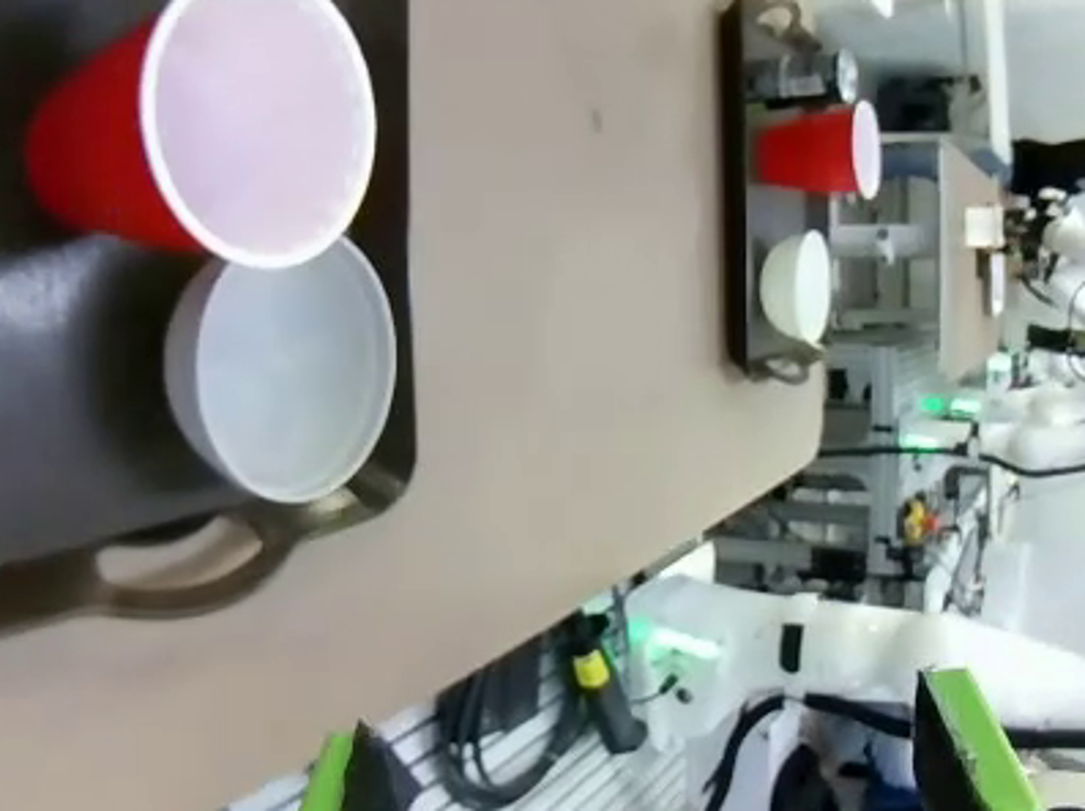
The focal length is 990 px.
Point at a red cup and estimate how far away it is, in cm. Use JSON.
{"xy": [823, 151], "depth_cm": 93.5}
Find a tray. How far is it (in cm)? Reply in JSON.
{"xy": [23, 446], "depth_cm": 33.2}
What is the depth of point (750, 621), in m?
1.092
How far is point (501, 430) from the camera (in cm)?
62.7
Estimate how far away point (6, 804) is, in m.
0.309
